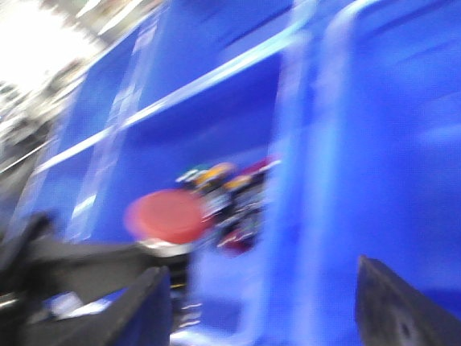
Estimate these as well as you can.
How far ahead along the tool axis is the red cap near [165, 216] from the TCP in inches? Number only. Answer: 3.2
hmm, the red cap near [165, 216]... left of my hand or right? Answer: left
